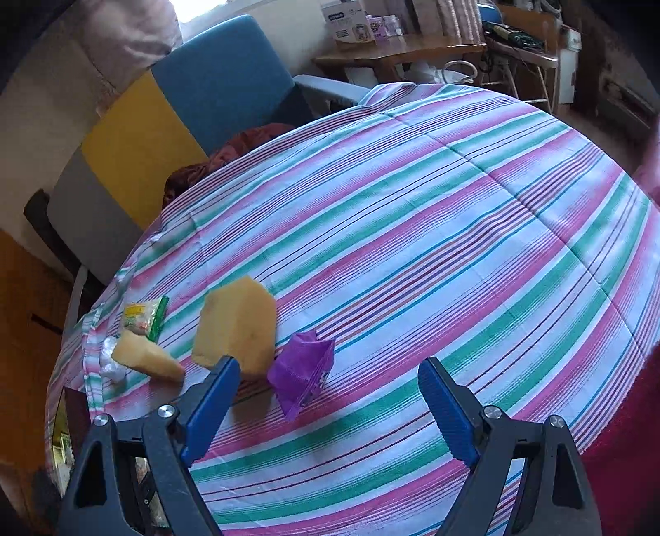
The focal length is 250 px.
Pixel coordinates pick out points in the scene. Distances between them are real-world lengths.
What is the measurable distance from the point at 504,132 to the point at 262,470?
1.521 feet

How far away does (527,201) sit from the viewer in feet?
0.59

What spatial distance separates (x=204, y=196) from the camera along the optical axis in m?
0.35

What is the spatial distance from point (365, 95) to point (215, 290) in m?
0.48

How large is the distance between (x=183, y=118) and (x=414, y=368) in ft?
2.93

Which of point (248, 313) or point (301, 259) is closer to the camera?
point (248, 313)

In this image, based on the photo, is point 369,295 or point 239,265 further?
point 239,265

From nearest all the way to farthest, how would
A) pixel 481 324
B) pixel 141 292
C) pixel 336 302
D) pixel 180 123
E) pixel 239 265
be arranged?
pixel 481 324, pixel 336 302, pixel 239 265, pixel 141 292, pixel 180 123

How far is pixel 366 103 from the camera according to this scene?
377mm

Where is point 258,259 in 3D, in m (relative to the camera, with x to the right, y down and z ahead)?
(-0.073, -0.030, 0.258)

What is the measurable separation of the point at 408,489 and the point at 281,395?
0.341ft

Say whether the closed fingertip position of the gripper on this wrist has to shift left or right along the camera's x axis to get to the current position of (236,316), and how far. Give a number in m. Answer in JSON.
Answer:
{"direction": "left", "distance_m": 0.067}

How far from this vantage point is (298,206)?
0.28 meters

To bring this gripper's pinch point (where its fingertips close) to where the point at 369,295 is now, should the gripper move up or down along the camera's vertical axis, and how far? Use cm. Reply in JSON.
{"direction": "up", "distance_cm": 3.1}

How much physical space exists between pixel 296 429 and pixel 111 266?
3.639ft

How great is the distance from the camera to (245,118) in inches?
25.70

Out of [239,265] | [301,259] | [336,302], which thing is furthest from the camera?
[239,265]

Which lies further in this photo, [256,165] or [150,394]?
[256,165]

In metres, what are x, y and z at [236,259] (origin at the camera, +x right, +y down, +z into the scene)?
(-0.103, -0.032, 0.271)

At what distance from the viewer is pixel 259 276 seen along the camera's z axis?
248 mm

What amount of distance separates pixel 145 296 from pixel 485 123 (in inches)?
22.01

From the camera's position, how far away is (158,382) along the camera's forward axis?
9.01 inches

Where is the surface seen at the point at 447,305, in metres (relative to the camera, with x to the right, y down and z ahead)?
(0.087, 0.012, 0.171)

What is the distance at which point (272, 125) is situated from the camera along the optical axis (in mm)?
589

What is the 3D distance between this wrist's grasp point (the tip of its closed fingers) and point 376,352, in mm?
56

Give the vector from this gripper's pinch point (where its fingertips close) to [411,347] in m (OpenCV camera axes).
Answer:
(0.056, 0.004, 0.038)

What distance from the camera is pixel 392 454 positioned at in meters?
0.14
